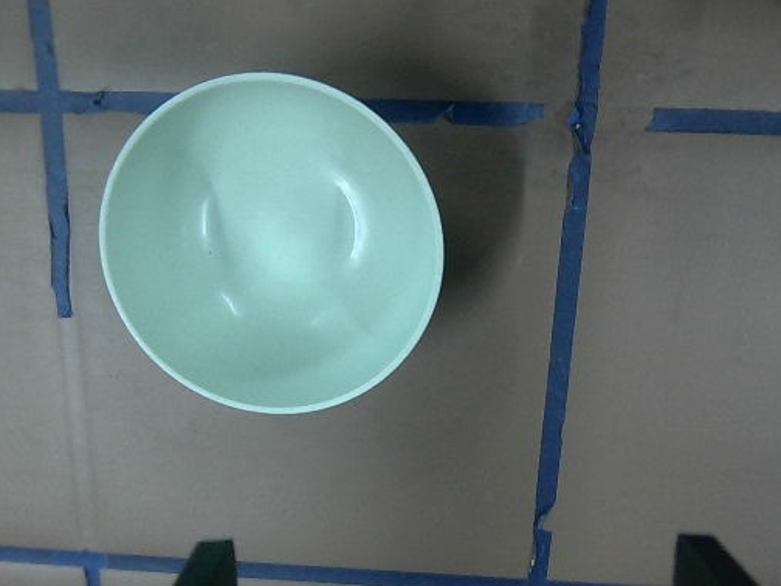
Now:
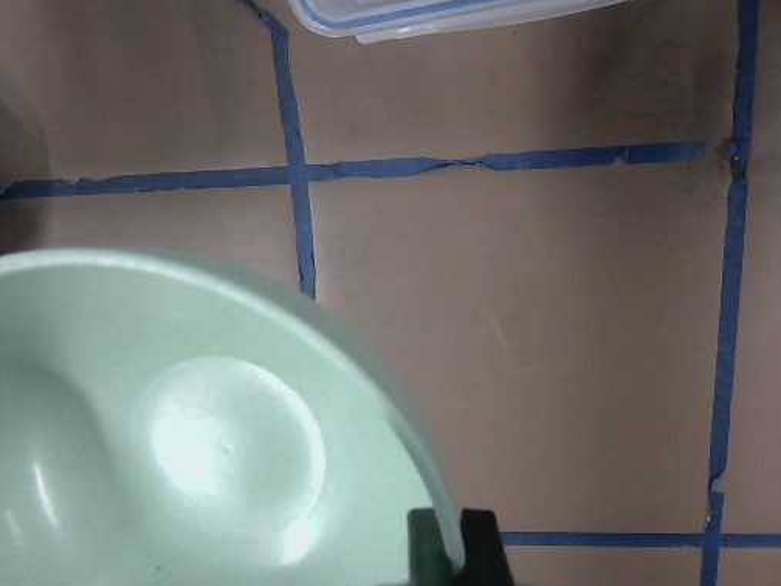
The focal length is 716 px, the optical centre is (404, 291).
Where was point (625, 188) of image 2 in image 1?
[448, 153]
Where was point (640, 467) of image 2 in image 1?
[457, 496]
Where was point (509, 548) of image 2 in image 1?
[300, 585]
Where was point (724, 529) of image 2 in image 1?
[551, 575]
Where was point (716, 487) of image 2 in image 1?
[543, 525]
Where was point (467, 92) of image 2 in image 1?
[260, 15]
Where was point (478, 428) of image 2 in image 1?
[266, 437]
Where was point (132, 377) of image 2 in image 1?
out of view
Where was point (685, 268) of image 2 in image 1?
[516, 258]
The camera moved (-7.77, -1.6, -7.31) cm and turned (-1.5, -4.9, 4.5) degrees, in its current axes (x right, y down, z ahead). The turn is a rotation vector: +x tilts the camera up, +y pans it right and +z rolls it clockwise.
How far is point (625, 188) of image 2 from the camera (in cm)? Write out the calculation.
Same point in image 1: (448, 153)
Lens distortion: small
Corrected for the turn = (448, 153) rotated by (1.5, 4.9, -4.5) degrees = (498, 127)
Shift in x = 498 - 625 = -127 px
Pixels from centre = 498 - 404 = 94 px
Depth = (focal length * move right - pixels from centre * move ahead) / shift = (716 * (-7.77) - 94 * (-7.31)) / (-127) = (-5563.32 - (-687.14)) / (-127) = -4876.18 / (-127) = 38.4 cm
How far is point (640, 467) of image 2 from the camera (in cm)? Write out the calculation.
Same point in image 1: (457, 496)
Lens distortion: small
Corrected for the turn = (457, 496) rotated by (1.5, 4.9, -4.5) degrees = (534, 471)
Shift in x = 534 - 640 = -106 px
Pixels from centre = 534 - 404 = 130 px
Depth = (focal length * move right - pixels from centre * move ahead) / shift = (716 * (-7.77) - 130 * (-7.31)) / (-106) = (-5563.32 - (-950.3)) / (-106) = -4613.02 / (-106) = 43.5 cm
